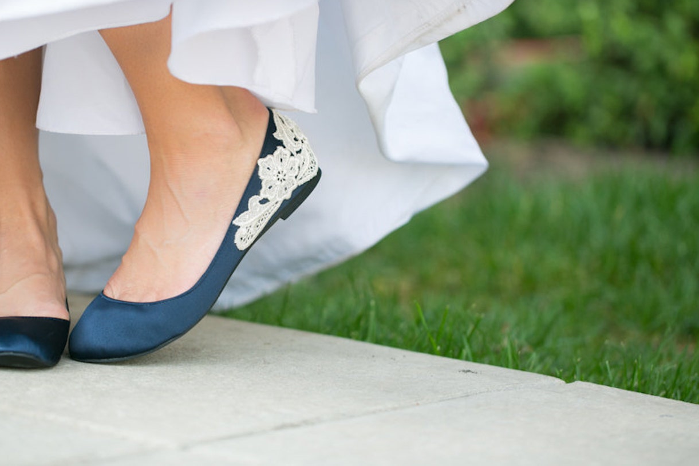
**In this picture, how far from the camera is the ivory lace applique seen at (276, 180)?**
44 in

